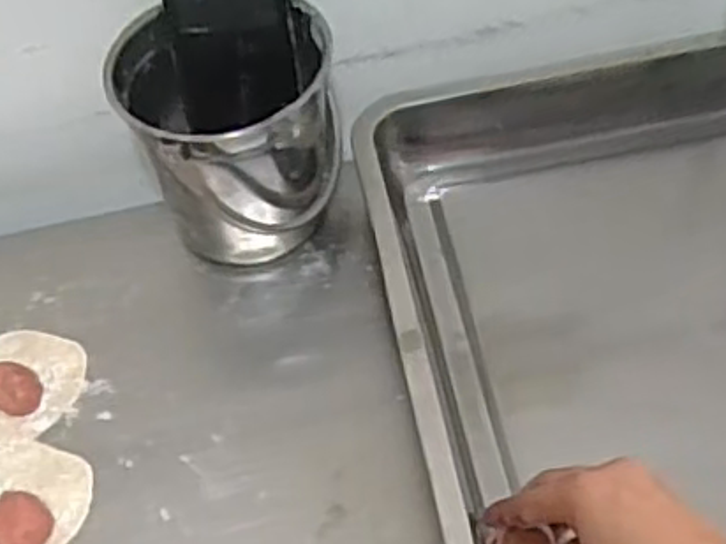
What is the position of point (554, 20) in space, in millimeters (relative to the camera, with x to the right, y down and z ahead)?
(129, -171, 728)

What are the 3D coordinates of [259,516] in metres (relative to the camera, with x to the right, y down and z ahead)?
(-0.058, 0.138, 0.569)

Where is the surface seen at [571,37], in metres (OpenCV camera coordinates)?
(0.141, -0.159, 0.727)

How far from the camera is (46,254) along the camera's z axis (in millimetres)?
741

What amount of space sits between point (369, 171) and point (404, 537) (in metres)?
0.229

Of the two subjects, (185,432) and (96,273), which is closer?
(185,432)

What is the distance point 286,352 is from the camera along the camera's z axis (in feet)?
2.105

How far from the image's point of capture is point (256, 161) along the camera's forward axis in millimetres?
617

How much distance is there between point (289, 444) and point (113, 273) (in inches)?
7.60

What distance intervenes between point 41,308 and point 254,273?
0.144m

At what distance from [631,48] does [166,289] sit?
0.359m

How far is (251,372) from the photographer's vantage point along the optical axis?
636 mm

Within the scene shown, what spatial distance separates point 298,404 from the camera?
24.36 inches

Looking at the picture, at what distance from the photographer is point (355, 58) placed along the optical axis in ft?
2.383

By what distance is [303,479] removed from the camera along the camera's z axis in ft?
1.915

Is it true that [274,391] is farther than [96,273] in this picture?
No

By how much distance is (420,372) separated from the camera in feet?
1.868

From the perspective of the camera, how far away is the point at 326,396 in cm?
62.1

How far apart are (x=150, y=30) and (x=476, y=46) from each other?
0.741ft

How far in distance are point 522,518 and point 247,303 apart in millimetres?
247
